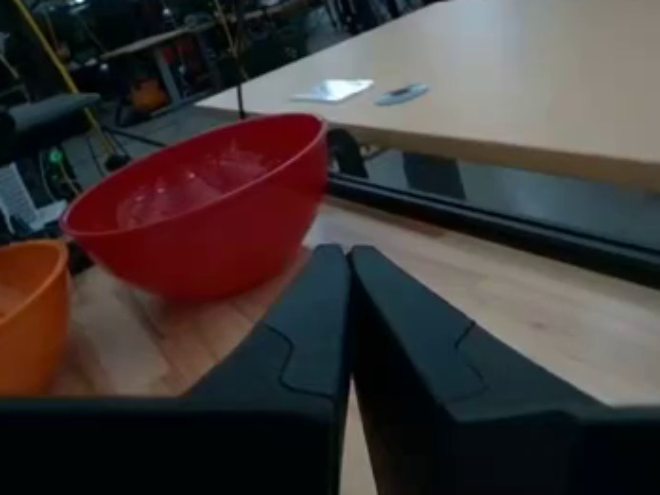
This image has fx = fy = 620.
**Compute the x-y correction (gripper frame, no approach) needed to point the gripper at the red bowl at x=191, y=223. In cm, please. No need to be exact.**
Move the gripper 8 cm to the left and 14 cm down.

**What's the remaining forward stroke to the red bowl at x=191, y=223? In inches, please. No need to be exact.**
12 in ahead.

